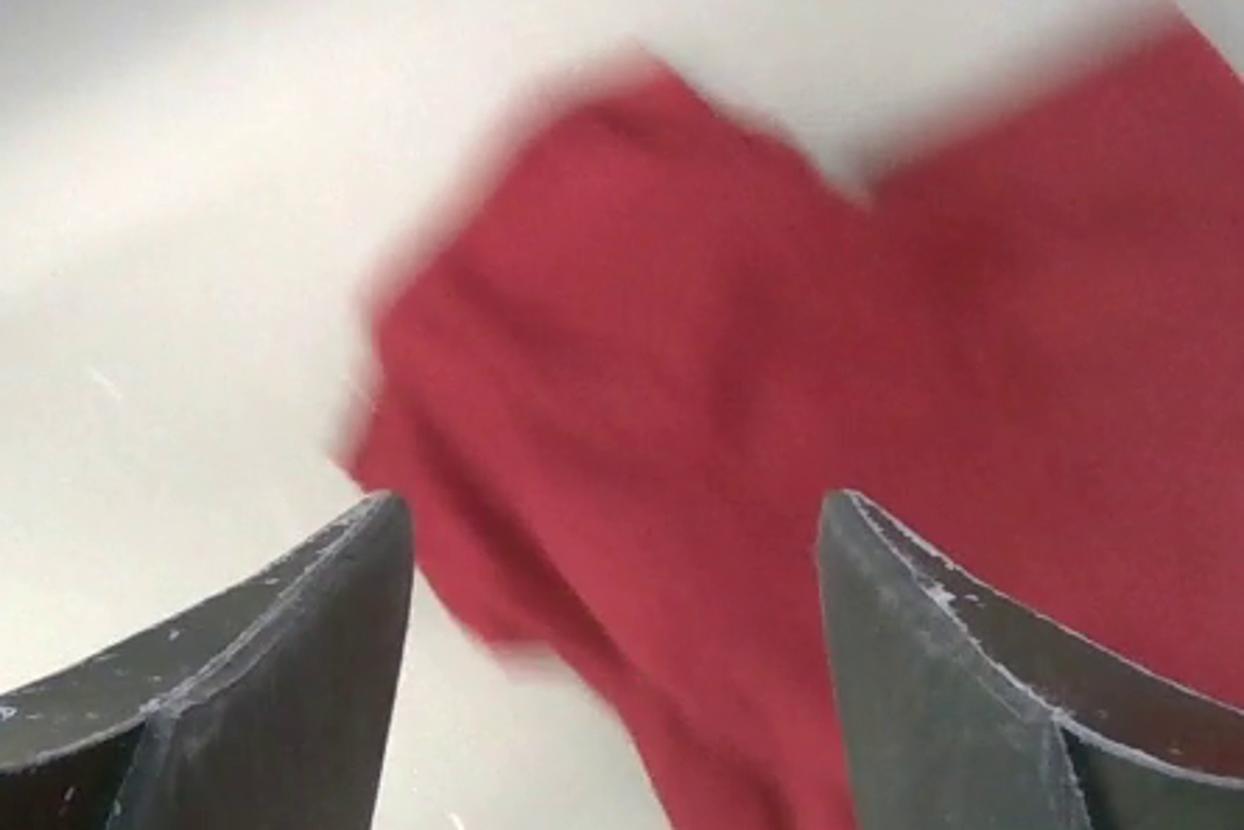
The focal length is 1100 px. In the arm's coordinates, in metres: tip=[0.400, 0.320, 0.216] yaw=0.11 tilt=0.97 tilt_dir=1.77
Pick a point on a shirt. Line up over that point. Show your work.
Shirt: pixel (1088, 420)
Where the gripper would land: (695, 497)
Gap right in the picture ≈ 0.115 m
Gap up in the picture ≈ 0.023 m
Picture right, in the arm's axes = (cos(yaw), sin(yaw)) = (cos(0.11), sin(0.11)) = (0.994, 0.110)
Picture up, in the arm's axes = (-sin(yaw), cos(yaw)) = (-0.110, 0.994)
Move = gap right * picture right + gap up * picture up = 0.115 * (0.994, 0.110) + 0.023 * (-0.110, 0.994) = (0.112, 0.036) m
New position = tip + move = (0.400, 0.320) + (0.112, 0.036) = (0.512, 0.356) m
Distance to move = sqrt(0.112^2 + 0.036^2) = 0.118 m
Lined up already (within 0.02 m)? 0.118 >= 0.02, so no
